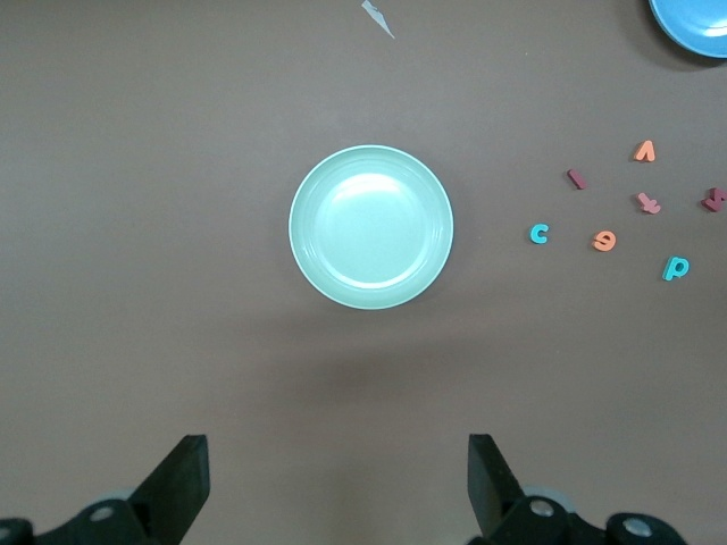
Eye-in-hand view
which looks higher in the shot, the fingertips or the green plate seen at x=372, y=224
The green plate seen at x=372, y=224 is higher in the shot.
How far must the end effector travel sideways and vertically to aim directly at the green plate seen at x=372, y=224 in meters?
Move 0.016m to the right and 0.094m up to align with the green plate seen at x=372, y=224.
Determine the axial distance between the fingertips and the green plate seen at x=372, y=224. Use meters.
0.394m or so.
